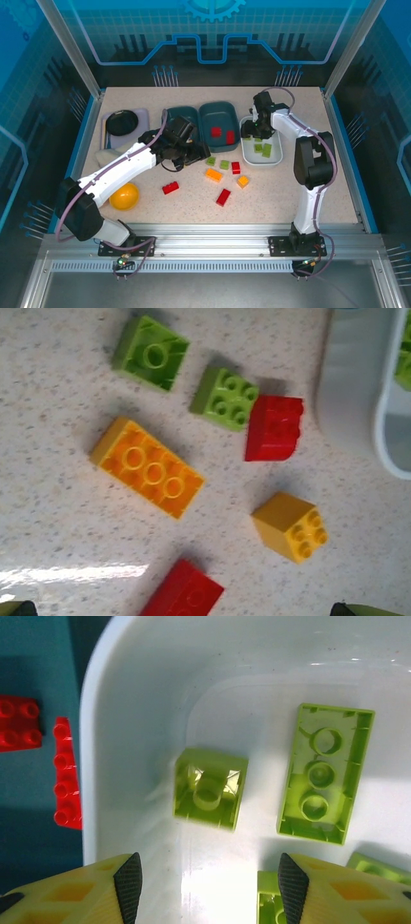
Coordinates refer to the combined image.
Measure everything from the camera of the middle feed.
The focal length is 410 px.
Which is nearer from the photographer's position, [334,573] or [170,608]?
[170,608]

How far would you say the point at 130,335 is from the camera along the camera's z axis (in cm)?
21.7

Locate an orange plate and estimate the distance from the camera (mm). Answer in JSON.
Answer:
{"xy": [147, 466], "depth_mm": 231}

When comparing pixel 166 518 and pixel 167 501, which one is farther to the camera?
pixel 166 518

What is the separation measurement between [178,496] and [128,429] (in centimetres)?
5.2

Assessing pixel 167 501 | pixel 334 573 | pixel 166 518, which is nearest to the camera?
pixel 167 501

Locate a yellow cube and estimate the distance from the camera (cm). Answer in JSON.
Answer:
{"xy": [291, 528], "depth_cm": 28.0}

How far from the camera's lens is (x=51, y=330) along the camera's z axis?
21.2cm

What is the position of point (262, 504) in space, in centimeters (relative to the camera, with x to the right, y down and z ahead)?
(4.2, 3.2, 31.2)

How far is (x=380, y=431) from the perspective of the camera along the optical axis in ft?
0.87

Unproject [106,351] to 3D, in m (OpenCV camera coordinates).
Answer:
(-0.056, -0.062, 0.229)

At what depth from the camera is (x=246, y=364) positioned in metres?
0.28

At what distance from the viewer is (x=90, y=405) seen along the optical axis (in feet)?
0.75

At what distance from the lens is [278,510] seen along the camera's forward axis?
0.30m

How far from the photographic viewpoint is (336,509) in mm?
358

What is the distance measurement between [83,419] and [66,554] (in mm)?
81

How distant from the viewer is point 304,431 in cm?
32.1

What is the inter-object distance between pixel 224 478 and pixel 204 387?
0.224 feet
